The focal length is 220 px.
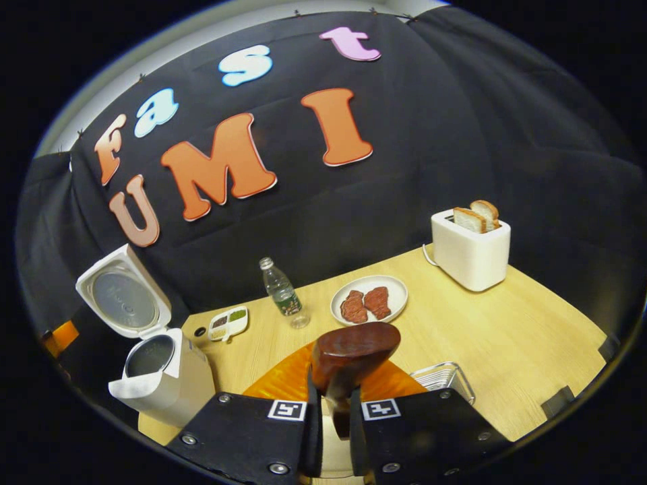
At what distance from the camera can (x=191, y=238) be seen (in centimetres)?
66.0

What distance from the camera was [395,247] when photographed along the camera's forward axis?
0.726 m

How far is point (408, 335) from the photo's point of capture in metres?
0.371

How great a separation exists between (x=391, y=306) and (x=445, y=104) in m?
0.794

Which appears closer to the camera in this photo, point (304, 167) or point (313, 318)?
point (313, 318)

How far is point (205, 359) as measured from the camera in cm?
40.4

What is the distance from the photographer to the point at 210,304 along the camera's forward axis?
0.774 metres

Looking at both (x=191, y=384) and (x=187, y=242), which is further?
(x=187, y=242)

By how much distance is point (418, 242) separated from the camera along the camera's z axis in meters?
0.724

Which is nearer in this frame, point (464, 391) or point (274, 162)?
point (464, 391)

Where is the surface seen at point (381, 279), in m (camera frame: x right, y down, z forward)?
(0.158, 0.113, 0.565)

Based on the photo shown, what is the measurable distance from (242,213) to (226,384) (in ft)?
1.821

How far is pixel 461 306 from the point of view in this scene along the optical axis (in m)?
0.378

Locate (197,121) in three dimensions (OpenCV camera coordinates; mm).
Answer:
(-409, -441, 499)

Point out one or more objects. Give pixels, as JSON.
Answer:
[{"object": "table", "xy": [505, 337]}, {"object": "wooden spoon", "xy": [353, 351]}]

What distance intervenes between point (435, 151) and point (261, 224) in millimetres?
641

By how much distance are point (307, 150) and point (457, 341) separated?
0.657 meters

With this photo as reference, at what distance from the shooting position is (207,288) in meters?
0.747
